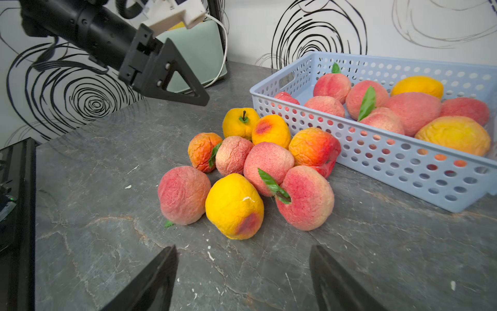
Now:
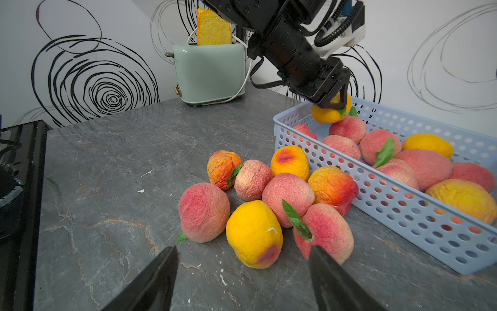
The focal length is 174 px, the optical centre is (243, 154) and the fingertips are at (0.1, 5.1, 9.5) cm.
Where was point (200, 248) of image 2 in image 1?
[187, 230]
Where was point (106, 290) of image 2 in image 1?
[100, 282]
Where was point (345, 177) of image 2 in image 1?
[324, 135]
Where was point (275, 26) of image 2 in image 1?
out of view
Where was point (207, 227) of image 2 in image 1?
[187, 208]
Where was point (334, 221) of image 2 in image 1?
[310, 180]
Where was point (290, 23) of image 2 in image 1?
out of view
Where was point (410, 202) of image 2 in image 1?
[393, 148]
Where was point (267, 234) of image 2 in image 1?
[242, 204]
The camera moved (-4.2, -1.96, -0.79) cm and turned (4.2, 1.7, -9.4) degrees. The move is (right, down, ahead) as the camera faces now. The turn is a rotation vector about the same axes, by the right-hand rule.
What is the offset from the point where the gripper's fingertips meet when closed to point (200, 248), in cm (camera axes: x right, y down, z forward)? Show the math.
Match in image 1: (187, 230)
Lens distortion: small
Corrected for the turn = (187, 230) rotated by (-4.2, -1.7, 9.4) degrees = (166, 235)
Disparity in x = 166 - 200 = -34 px
Pixels from centre = 166 - 243 = -77 px
Depth = (focal length * move right - pixels from centre * move ahead) / disparity = (174 * (-4.2) - (-77) * (-0.79)) / (-34) = (-730.8 - 60.83) / (-34) = -791.63 / (-34) = 23.3 cm
Right of the camera ≈ -5.7 cm
Down from the camera ≈ 11.7 cm
Offset = (right, down, depth) - fingertips = (-5.7, 11.7, 23.3) - (0.1, 5.1, 9.5) = (-5.8, 6.6, 13.8) cm
Is that point where the fingertips would close? no
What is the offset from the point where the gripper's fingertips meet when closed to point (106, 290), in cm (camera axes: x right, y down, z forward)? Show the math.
Match in image 1: (100, 282)
Lens distortion: small
Corrected for the turn = (100, 282) rotated by (-4.2, -1.7, 9.4) degrees = (61, 278)
Disparity in x = 61 - 106 = -45 px
Pixels from centre = 61 - 243 = -182 px
Depth = (focal length * move right - pixels from centre * move ahead) / disparity = (174 * (-4.2) - (-182) * (-0.79)) / (-45) = (-730.8 - 143.78) / (-45) = -874.58 / (-45) = 19.4 cm
Right of the camera ≈ -15.3 cm
Down from the camera ≈ 14.2 cm
Offset = (right, down, depth) - fingertips = (-15.3, 14.2, 19.4) - (0.1, 5.1, 9.5) = (-15.4, 9.1, 9.9) cm
Is that point where the fingertips would close? no
